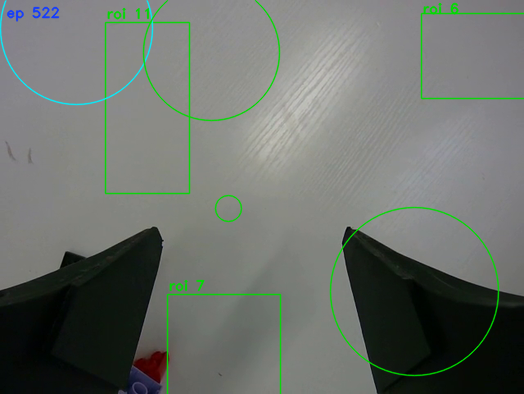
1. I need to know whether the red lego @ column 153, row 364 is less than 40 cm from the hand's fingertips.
Yes.
